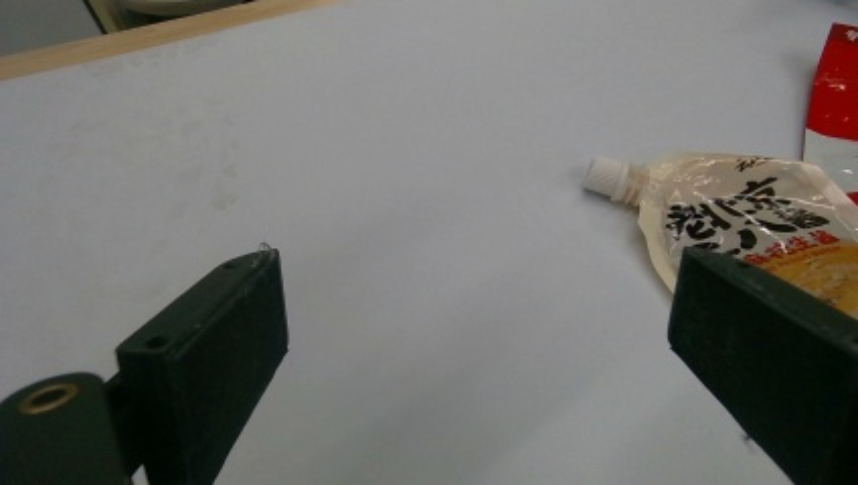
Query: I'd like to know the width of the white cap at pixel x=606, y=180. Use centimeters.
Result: 1.9 centimeters
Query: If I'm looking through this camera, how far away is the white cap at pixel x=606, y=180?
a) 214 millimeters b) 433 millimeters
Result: a
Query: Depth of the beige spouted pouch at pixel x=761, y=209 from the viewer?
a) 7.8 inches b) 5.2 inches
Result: a
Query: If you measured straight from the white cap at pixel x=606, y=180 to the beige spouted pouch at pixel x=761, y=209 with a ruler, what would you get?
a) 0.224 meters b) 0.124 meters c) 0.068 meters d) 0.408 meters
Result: c
